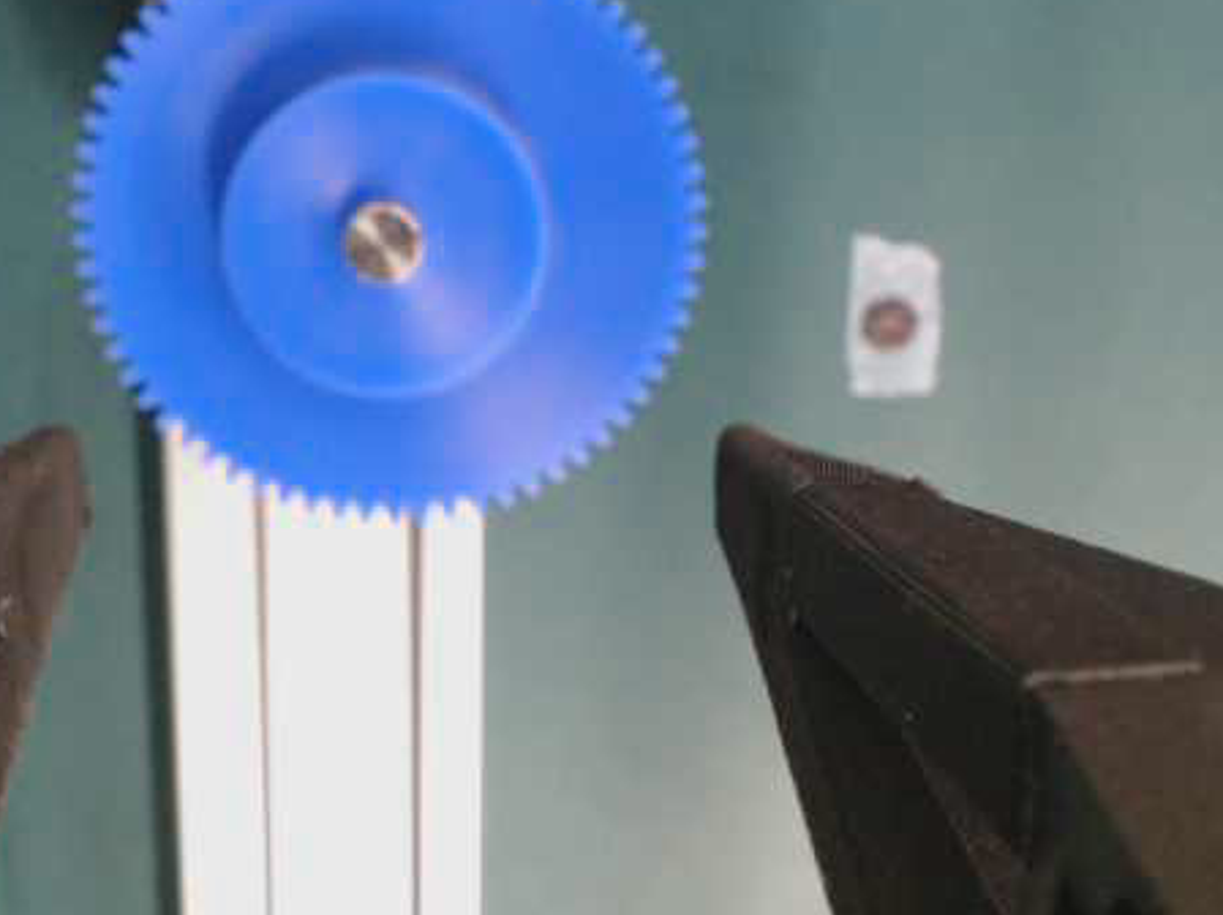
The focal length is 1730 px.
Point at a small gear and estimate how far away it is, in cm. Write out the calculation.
Pixel: (388, 186)
Edge pixels: (87, 128), (692, 289)
Apparent size = √((692 - 87)² + (289 - 128)²) = 626 px
True size ≈ 10.0 cm
Depth = focal length · true size / apparent size = 1730 · 10.0 / 626 = 27.6 cm
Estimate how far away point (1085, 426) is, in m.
0.354
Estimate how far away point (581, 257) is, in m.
0.276
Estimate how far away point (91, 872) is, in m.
0.380
